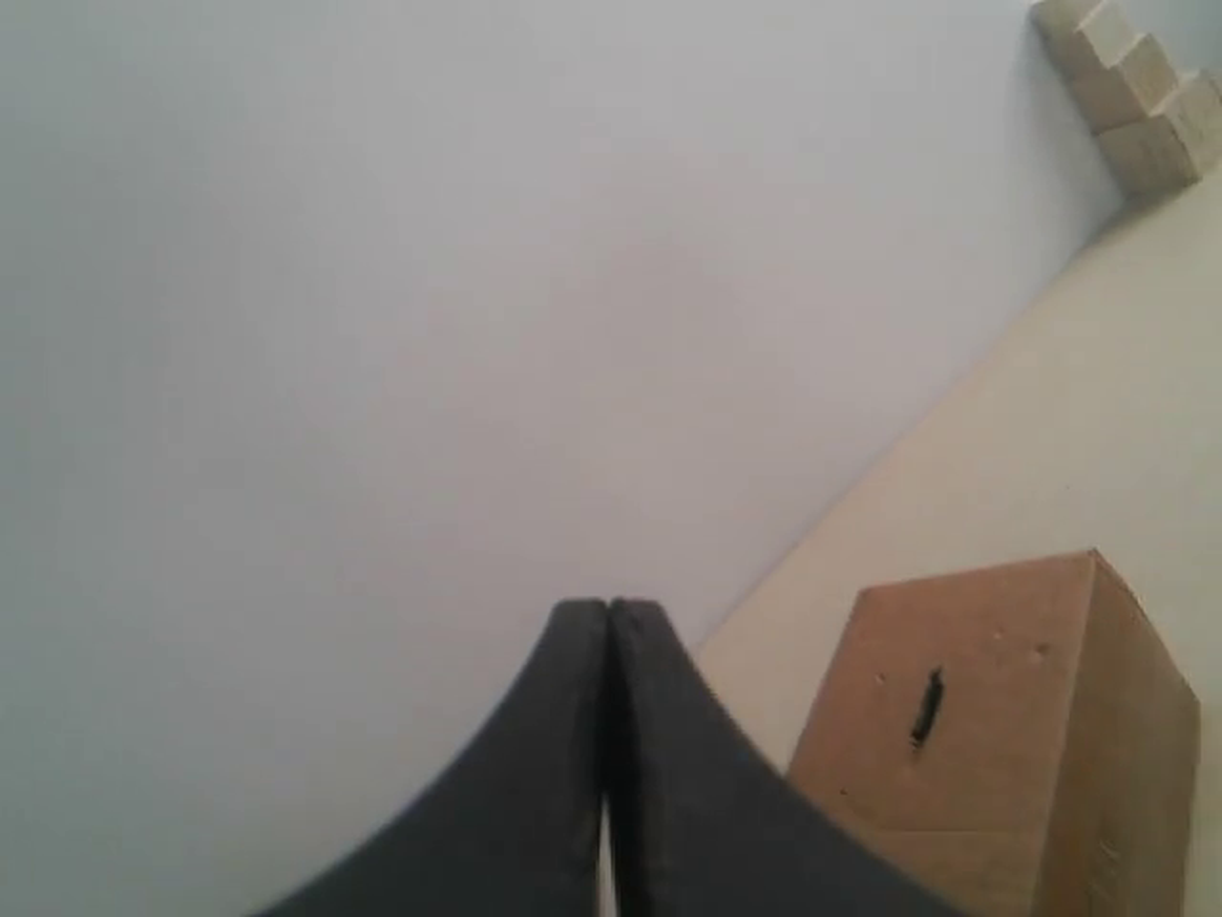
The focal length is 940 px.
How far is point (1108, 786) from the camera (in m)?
0.373
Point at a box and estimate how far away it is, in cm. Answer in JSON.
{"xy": [1003, 734], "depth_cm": 38.5}
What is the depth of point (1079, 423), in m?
0.720
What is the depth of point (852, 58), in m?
0.842
